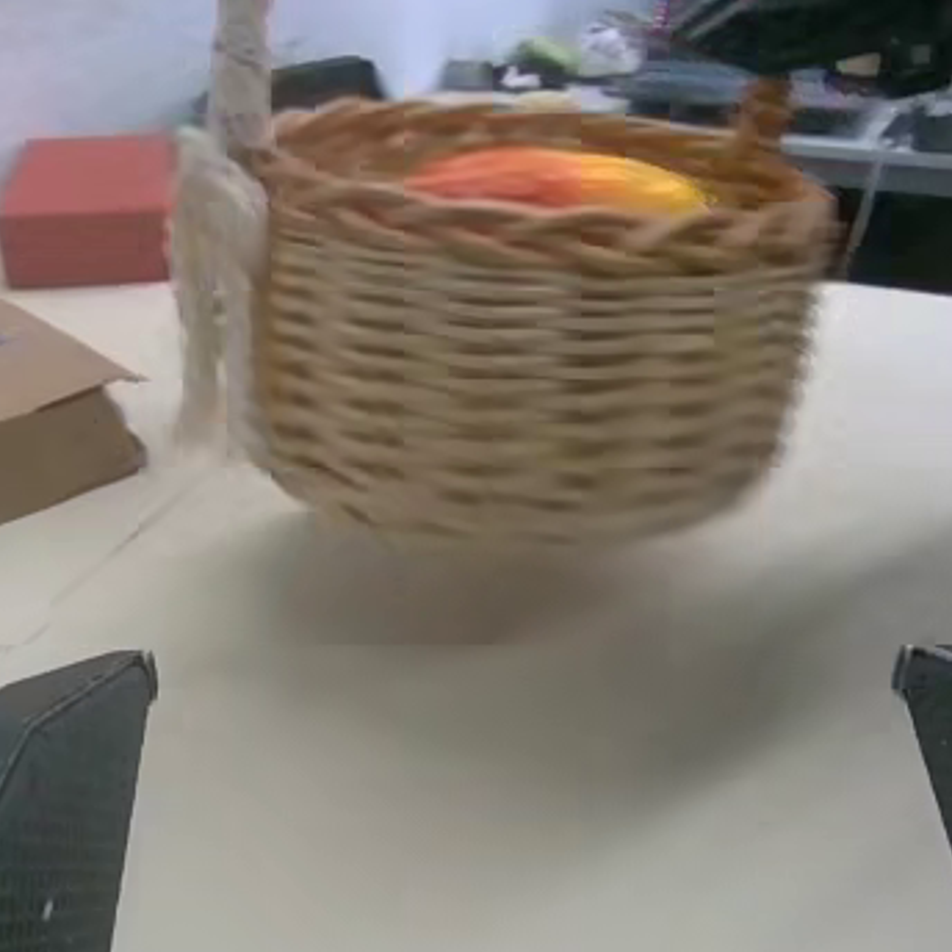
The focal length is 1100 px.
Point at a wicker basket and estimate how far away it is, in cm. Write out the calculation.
Pixel: (469, 372)
Opposite edges: (181, 192), (801, 370)
Apparent size = √((801 - 181)² + (370 - 192)²) = 645 px
True size ≈ 19.1 cm
Depth = focal length × true size / apparent size = 1100 × 19.1 / 645 = 32.6 cm
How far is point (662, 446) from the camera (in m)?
0.32
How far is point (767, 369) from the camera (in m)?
0.32
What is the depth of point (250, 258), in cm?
31.4
